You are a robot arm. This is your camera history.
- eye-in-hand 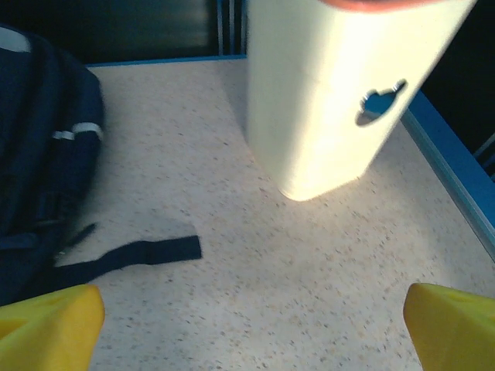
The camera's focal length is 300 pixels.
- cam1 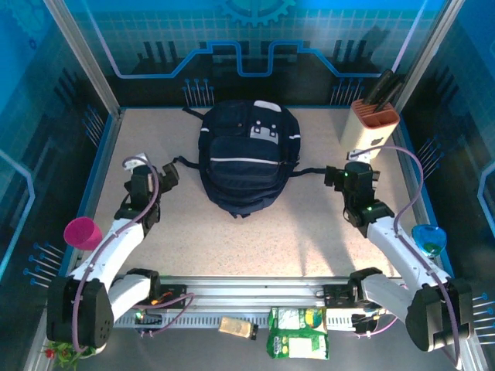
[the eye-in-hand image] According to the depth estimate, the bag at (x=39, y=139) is 11.4 in from the camera.
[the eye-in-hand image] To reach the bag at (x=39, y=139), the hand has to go left.
